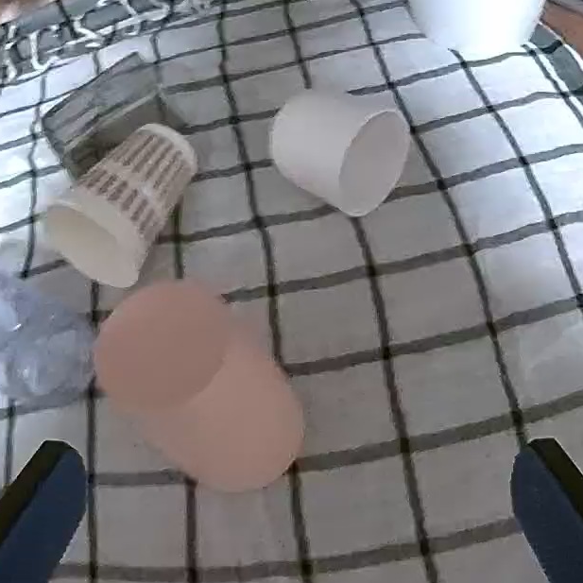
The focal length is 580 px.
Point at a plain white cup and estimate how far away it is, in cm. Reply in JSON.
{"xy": [338, 145], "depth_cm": 31.4}
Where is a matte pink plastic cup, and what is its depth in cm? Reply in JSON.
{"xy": [207, 397], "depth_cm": 20.7}
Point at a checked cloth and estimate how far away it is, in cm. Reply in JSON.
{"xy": [543, 278], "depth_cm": 31.5}
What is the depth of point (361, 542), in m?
0.262
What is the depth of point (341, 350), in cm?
31.8
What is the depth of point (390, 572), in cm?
25.1
